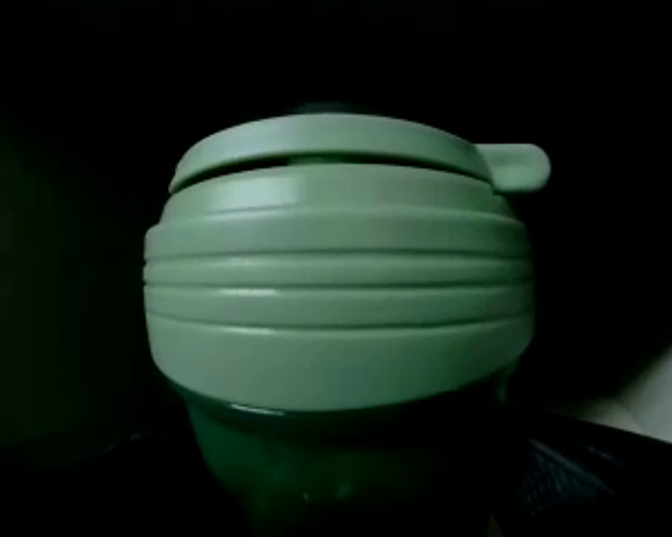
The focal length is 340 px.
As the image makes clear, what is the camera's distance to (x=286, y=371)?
0.065 metres

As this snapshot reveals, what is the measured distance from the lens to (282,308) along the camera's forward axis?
65 mm

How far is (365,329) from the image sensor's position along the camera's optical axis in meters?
0.064

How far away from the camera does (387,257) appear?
0.062m

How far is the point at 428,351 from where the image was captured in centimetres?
6.6

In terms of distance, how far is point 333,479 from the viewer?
71 mm

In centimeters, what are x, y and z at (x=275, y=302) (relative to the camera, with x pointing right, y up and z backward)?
(-1.2, -0.7, -6.5)

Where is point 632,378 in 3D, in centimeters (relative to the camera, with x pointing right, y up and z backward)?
(17.1, -6.7, -15.5)

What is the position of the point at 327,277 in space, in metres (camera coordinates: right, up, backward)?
(-0.002, -0.002, -0.063)

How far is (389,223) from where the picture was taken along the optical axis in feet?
0.203

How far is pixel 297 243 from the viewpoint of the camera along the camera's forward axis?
0.063 m

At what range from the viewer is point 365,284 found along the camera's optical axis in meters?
0.063
